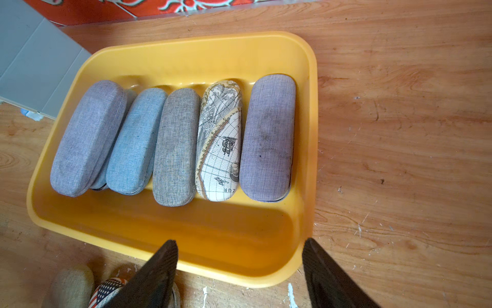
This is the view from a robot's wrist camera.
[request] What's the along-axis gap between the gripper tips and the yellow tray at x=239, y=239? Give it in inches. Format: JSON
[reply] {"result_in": 3.3}
